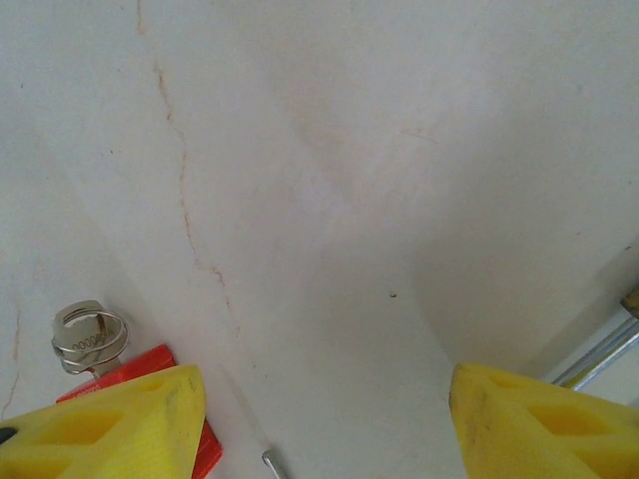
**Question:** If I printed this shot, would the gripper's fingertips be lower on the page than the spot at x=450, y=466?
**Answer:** no

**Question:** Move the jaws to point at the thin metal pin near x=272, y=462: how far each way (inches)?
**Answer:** left 0.7 inches and down 2.0 inches

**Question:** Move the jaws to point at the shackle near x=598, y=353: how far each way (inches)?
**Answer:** right 2.5 inches and up 0.4 inches

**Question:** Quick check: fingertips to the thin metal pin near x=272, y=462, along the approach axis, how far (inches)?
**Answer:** 0.6 inches

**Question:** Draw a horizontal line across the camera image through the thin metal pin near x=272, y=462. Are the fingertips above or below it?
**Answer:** above

